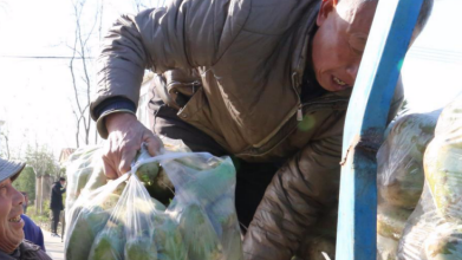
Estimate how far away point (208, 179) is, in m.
1.854
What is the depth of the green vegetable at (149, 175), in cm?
188.2
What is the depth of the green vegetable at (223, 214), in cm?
182.2
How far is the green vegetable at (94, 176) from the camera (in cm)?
209.0
